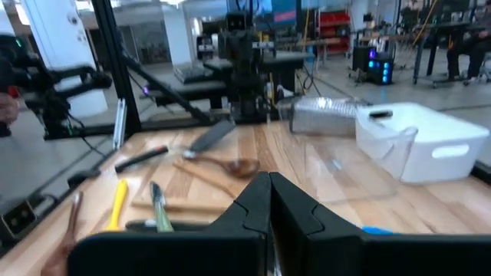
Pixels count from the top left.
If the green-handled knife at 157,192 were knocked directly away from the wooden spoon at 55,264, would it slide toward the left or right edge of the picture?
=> right
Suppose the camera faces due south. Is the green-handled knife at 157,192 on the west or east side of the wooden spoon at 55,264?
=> west
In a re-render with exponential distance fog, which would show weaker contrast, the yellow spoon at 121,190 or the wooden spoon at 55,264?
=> the yellow spoon
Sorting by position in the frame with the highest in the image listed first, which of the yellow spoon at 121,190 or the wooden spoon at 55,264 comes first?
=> the yellow spoon
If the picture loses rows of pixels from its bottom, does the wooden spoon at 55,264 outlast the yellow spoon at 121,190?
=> no
